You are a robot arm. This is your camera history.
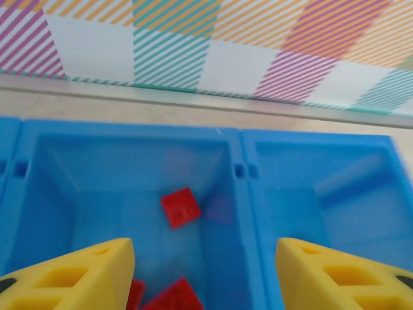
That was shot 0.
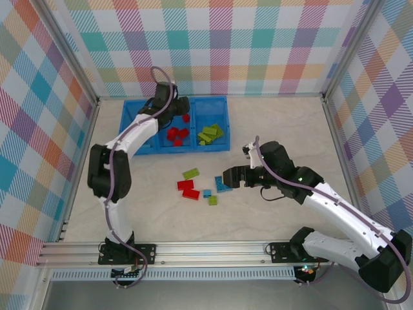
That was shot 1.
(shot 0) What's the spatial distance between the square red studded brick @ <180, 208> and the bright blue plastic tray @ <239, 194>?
The estimated distance from the bright blue plastic tray @ <239, 194> to the square red studded brick @ <180, 208> is 4 inches.

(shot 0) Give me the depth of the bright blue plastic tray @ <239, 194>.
The bright blue plastic tray @ <239, 194> sits 7 inches from the camera.

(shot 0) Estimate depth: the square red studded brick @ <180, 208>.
Seen from the camera, the square red studded brick @ <180, 208> lies at a depth of 10 inches.

